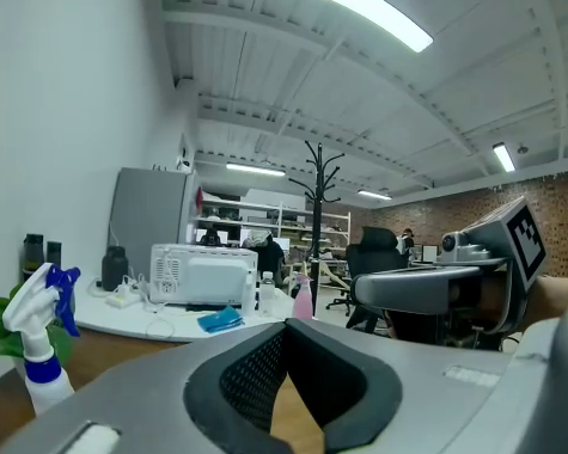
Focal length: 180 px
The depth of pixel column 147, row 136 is 119.2 cm.
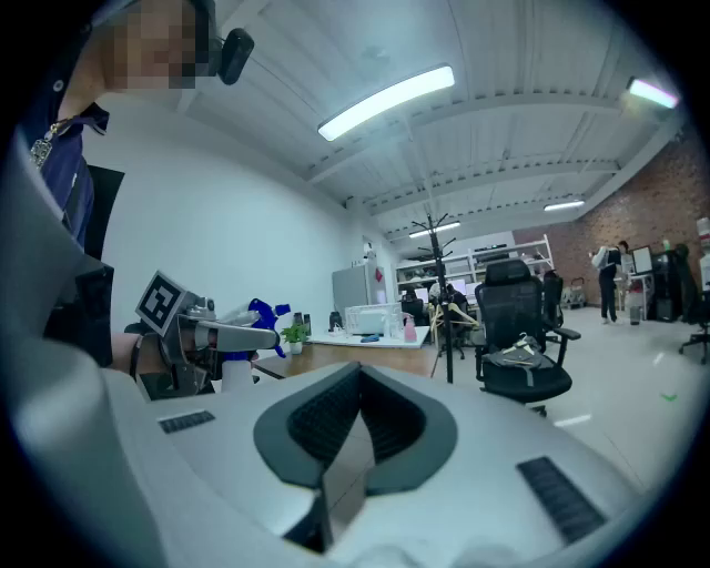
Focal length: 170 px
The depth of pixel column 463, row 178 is 209.6 cm.
